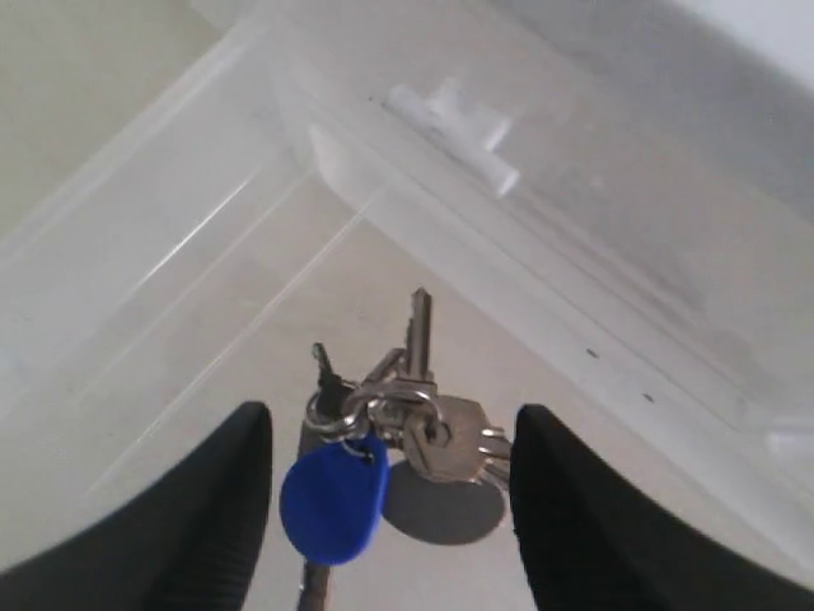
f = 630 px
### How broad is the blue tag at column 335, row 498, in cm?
2.9 cm

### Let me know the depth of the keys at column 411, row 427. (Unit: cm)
18.7 cm

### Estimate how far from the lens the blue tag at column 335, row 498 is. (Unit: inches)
7.0 in

